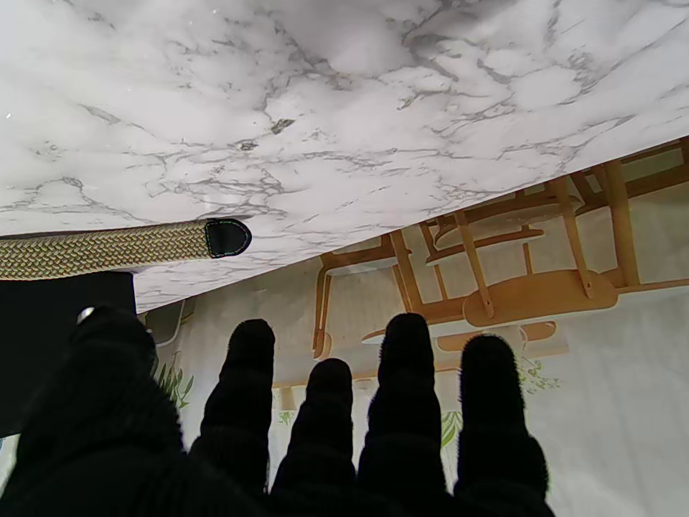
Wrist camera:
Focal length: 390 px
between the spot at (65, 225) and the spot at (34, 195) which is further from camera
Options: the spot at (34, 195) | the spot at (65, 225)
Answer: the spot at (65, 225)
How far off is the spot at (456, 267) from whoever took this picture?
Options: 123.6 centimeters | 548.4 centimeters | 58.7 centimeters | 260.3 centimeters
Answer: 58.7 centimeters
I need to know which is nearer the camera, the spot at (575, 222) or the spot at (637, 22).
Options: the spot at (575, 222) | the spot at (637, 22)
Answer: the spot at (637, 22)
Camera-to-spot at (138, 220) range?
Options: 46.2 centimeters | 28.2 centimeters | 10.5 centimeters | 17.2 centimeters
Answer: 28.2 centimeters
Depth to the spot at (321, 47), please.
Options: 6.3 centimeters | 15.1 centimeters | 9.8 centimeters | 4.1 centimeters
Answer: 15.1 centimeters
